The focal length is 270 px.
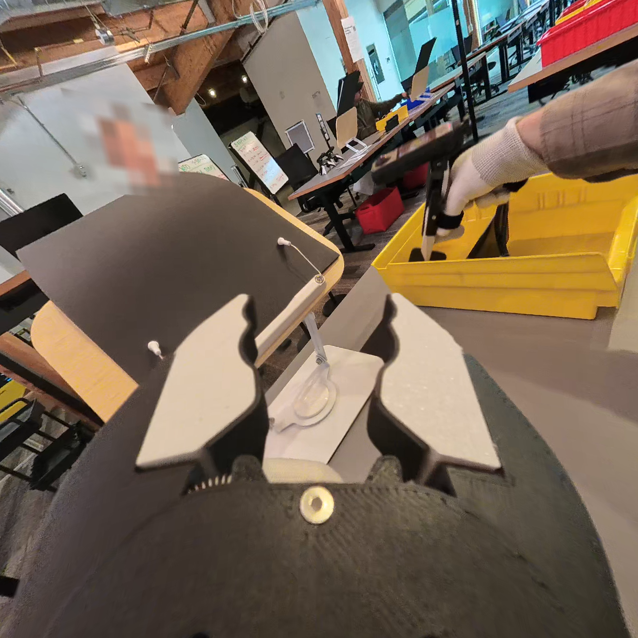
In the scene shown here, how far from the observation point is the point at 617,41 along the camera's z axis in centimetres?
100.3

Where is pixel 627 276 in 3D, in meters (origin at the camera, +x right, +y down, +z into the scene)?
(0.385, -0.053, 0.334)

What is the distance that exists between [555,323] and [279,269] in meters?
0.36

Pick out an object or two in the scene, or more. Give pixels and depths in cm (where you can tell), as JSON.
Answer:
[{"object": "yellow bin", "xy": [500, 283], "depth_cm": 34.4}, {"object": "switch", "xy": [416, 256]}, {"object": "grey table", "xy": [535, 362], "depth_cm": 31.2}, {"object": "black divider", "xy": [497, 235], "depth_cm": 41.0}]

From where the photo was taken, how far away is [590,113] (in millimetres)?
243

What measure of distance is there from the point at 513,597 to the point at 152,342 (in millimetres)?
333

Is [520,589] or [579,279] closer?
[520,589]

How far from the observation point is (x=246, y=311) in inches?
4.44

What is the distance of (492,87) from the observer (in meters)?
5.00

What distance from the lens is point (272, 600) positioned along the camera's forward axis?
0.04m

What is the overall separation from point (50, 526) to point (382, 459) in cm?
6.5

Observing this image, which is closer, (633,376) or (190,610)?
(190,610)

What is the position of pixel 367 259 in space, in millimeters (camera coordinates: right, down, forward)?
(437, -539, 2434)

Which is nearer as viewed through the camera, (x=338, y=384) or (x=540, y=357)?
(x=540, y=357)

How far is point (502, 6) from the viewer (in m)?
4.95

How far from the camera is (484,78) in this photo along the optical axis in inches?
176.85

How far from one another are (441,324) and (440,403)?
1.274 feet

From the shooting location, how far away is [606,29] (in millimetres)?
1041
